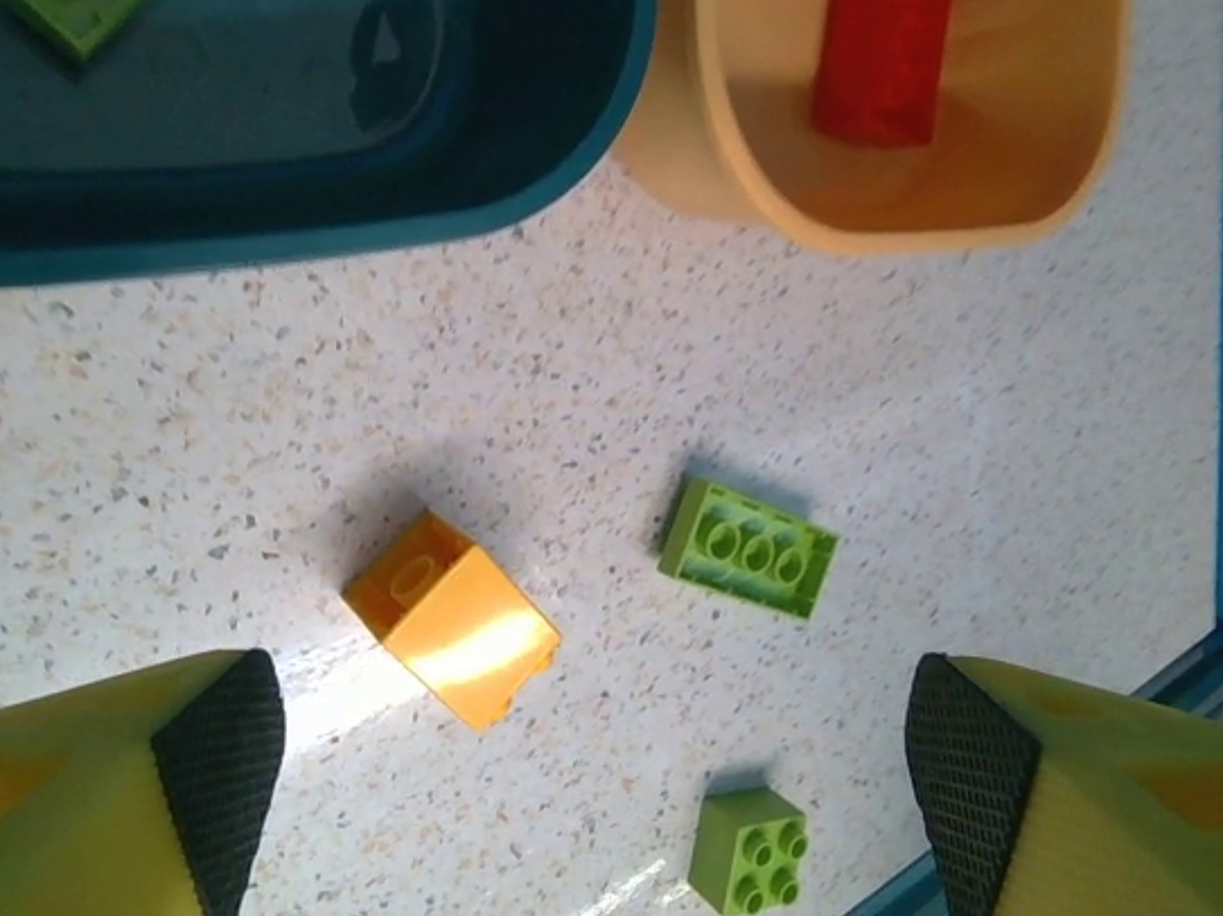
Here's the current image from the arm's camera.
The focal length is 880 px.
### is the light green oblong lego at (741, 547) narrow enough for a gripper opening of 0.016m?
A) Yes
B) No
B

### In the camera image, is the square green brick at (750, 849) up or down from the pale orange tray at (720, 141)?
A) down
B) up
A

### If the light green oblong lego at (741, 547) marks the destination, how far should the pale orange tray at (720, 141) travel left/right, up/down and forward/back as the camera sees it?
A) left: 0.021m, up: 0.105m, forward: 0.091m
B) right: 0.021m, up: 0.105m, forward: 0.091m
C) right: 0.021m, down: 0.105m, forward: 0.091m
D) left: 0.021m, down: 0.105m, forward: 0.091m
C

